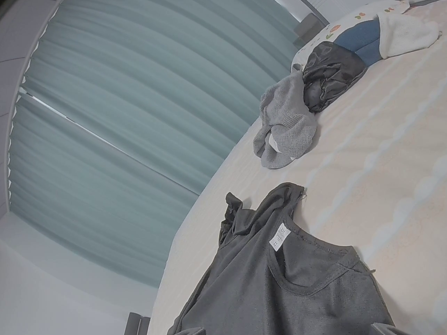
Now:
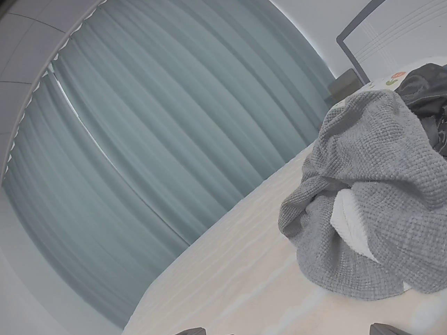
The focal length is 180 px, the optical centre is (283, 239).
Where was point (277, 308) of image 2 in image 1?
[256, 184]
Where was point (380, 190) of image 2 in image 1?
[277, 127]
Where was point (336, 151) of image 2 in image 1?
[266, 114]
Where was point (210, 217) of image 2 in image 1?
[210, 167]
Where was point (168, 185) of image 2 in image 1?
[169, 149]
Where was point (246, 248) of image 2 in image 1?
[242, 172]
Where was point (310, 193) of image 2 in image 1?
[264, 133]
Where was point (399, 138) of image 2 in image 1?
[282, 107]
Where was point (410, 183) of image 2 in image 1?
[281, 124]
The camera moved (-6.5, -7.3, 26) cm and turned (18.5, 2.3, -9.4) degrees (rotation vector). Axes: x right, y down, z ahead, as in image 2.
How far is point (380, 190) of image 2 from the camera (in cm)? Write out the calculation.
Same point in image 1: (277, 127)
Lens distortion: too large to triangulate
Estimated depth ≈ 11.1 cm
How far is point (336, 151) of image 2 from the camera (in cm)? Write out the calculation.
Same point in image 1: (266, 114)
Lens distortion: too large to triangulate
Estimated depth ≈ 15.5 cm
